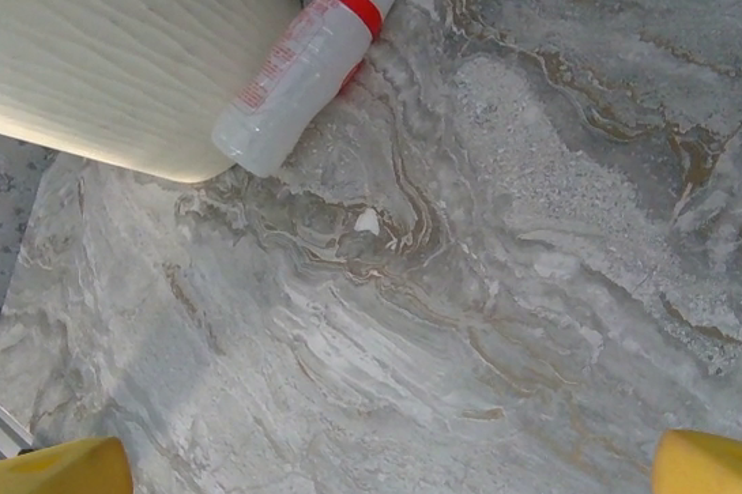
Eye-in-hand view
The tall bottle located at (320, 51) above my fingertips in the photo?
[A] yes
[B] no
[A]
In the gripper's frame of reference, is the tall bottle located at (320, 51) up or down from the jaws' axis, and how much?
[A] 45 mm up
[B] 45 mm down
[A]
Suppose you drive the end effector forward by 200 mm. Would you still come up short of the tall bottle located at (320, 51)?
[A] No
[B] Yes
[B]
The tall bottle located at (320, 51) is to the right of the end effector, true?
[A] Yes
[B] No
[B]
